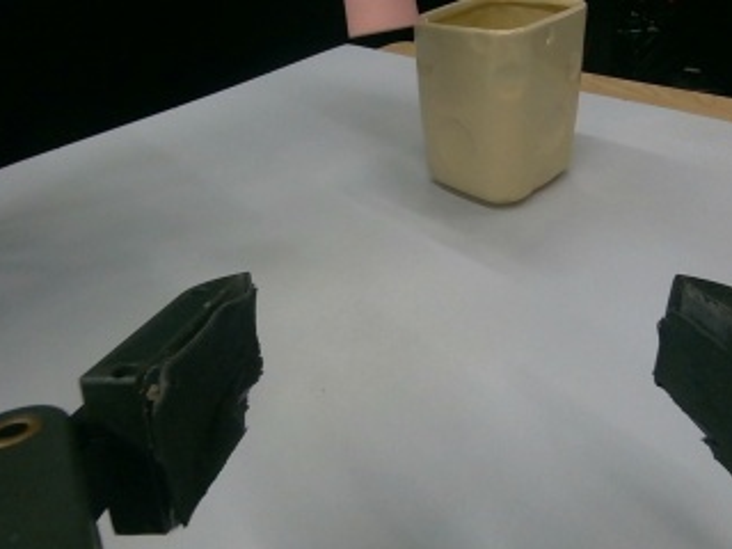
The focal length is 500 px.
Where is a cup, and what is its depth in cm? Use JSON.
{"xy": [504, 97], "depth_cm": 27.4}
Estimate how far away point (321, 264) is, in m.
0.302
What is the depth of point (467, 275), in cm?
27.8
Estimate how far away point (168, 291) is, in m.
0.298
